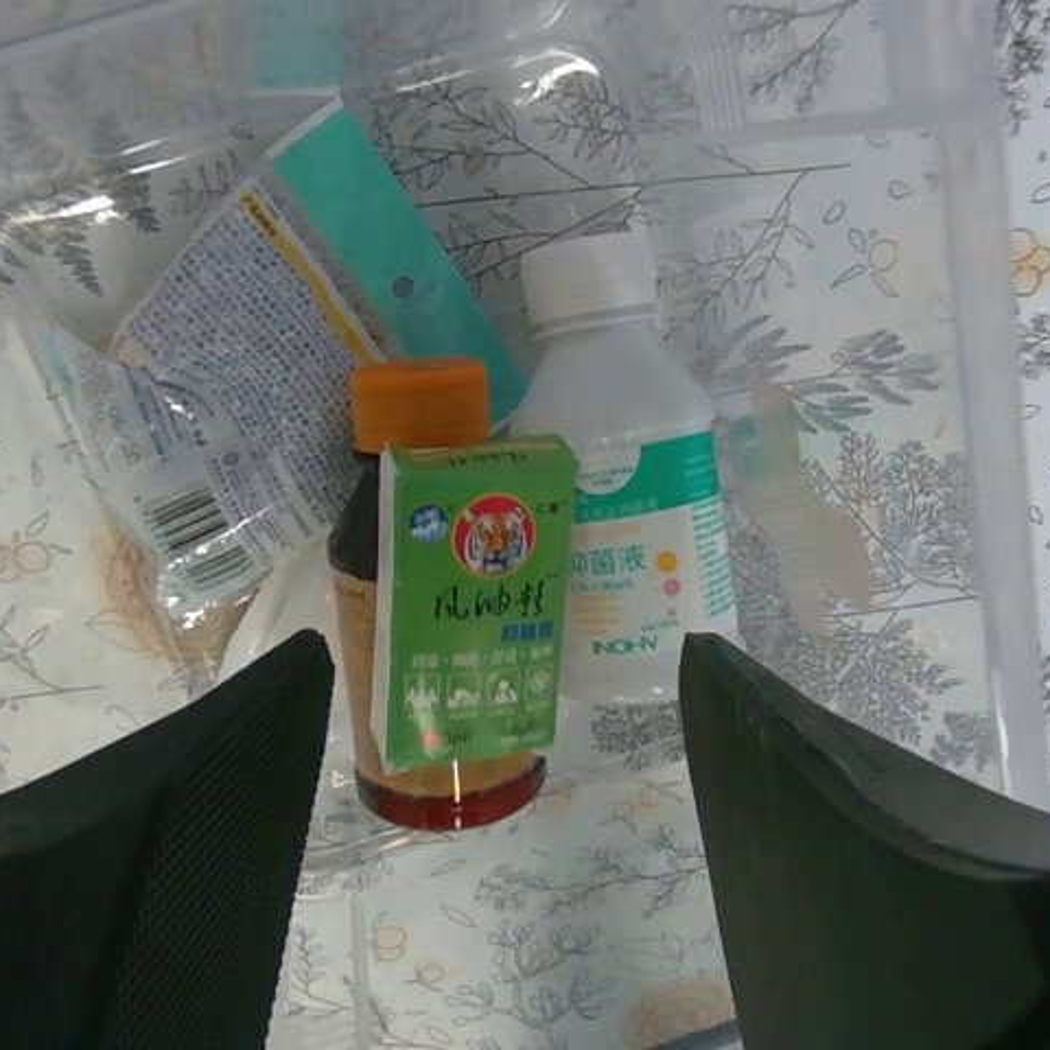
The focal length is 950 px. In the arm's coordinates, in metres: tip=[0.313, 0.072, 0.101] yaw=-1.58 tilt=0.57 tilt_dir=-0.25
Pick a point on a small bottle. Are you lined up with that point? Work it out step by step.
Small bottle: at (421, 399)
Where the gripper would land: (487, 598)
Offset right in the image ≈ -0.008 m
Offset up in the image ≈ 0.031 m
Image right, in the arm's axes = (cos(yaw), sin(yaw)) = (cos(-1.58), sin(-1.58)) = (-0.009, -1.000)
Image up, in the arm's axes = (-sin(yaw), cos(yaw)) = (1.000, -0.009)
Move = offset right × image right + offset up × image up = -0.008 × (-0.009, -1.000) + 0.031 × (1.000, -0.009) = (0.031, 0.008) m
Goal = tip + move = (0.313, 0.072) + (0.031, 0.008) = (0.344, 0.080) m
Length of the move = √(0.031² + 0.008²) = 0.032 m
Lined up (within 0.02 m)? 0.032 ≥ 0.02, so no
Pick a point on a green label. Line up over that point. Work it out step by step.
Green label: at (477, 502)
Where the gripper would land: (487, 598)
Offset right in the image ≈ -0.001 m
Offset up in the image ≈ 0.018 m
Image right, in the arm's axes = (cos(yaw), sin(yaw)) = (cos(-1.58), sin(-1.58)) = (-0.009, -1.000)
Image up, in the arm's axes = (-sin(yaw), cos(yaw)) = (1.000, -0.009)
Move = offset right × image right + offset up × image up = -0.001 × (-0.009, -1.000) + 0.018 × (1.000, -0.009) = (0.018, 0.001) m
Goal = tip + move = (0.313, 0.072) + (0.018, 0.001) = (0.331, 0.073) m
Length of the move = √(0.018² + 0.001²) = 0.018 m
Lined up before the move (within 0.02 m)? 0.018 < 0.02, so yes
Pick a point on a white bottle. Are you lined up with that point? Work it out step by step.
White bottle: at (613, 394)
Where the gripper would land: (487, 598)
Offset right in the image ≈ 0.032 m
Offset up in the image ≈ 0.029 m
Image right, in the arm's axes = (cos(yaw), sin(yaw)) = (cos(-1.58), sin(-1.58)) = (-0.009, -1.000)
Image up, in the arm's axes = (-sin(yaw), cos(yaw)) = (1.000, -0.009)
Move = offset right × image right + offset up × image up = 0.032 × (-0.009, -1.000) + 0.029 × (1.000, -0.009) = (0.029, -0.032) m
Goal = tip + move = (0.313, 0.072) + (0.029, -0.032) = (0.342, 0.040) m
Length of the move = √(0.029² + (-0.032)²) = 0.043 m
Lined up (within 0.02 m)? 0.043 ≥ 0.02, so no
